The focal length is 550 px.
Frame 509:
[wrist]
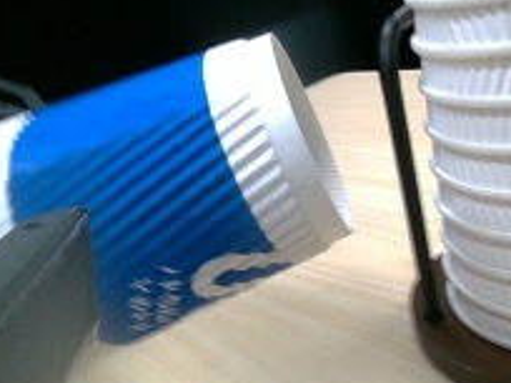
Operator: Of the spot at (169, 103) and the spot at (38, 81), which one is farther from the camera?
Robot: the spot at (38, 81)
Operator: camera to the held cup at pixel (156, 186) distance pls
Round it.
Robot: approximately 0.12 metres
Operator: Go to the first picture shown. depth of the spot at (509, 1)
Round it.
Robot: approximately 0.14 metres
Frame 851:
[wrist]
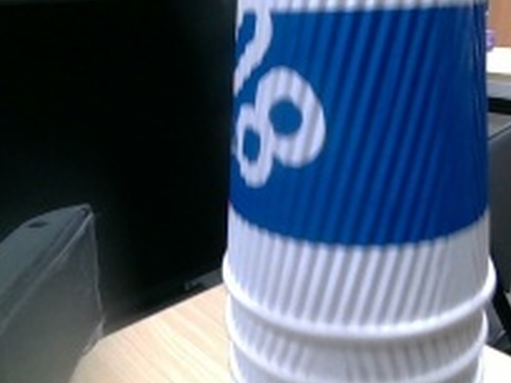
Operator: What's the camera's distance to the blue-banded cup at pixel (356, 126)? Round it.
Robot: approximately 0.12 metres
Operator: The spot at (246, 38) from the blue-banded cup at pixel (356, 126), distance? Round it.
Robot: approximately 0.04 metres
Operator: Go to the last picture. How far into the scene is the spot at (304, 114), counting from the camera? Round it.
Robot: approximately 0.12 metres
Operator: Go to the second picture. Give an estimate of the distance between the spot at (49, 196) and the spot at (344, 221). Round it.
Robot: approximately 1.28 metres
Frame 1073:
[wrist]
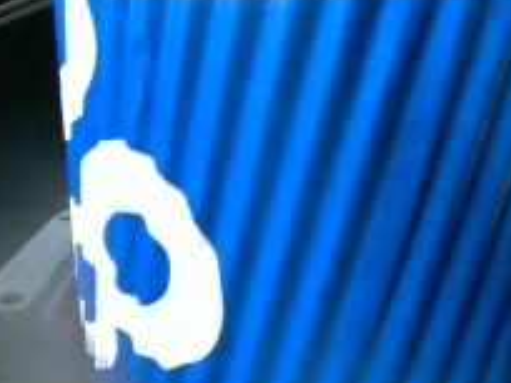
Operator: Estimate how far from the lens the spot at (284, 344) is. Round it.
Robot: approximately 0.05 metres
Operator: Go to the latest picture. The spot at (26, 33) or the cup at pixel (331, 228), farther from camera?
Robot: the spot at (26, 33)
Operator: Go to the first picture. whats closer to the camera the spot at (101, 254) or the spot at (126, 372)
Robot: the spot at (101, 254)
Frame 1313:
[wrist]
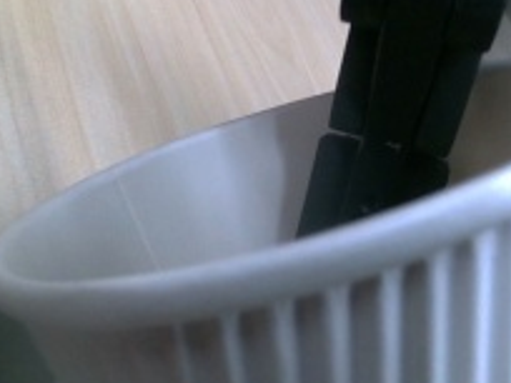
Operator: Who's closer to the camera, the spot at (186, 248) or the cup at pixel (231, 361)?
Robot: the cup at pixel (231, 361)
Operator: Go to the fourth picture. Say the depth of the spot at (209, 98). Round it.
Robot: approximately 0.24 metres
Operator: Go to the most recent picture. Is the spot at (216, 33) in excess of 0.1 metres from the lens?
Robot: yes
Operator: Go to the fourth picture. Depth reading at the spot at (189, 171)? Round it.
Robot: approximately 0.10 metres
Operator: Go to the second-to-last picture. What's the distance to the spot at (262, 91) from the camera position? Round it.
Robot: approximately 0.05 metres
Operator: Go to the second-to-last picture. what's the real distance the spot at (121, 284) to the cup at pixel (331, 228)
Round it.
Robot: approximately 0.02 metres
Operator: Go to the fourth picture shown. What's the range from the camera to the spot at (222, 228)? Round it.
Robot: approximately 0.10 metres
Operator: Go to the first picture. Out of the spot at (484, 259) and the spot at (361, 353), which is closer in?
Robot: the spot at (484, 259)
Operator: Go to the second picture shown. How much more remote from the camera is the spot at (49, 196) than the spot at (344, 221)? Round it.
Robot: approximately 1.17 metres
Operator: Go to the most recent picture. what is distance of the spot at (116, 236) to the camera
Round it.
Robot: approximately 0.09 metres
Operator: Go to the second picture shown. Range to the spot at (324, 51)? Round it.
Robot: approximately 0.12 metres
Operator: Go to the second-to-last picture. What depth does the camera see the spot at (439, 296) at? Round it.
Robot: approximately 0.05 metres
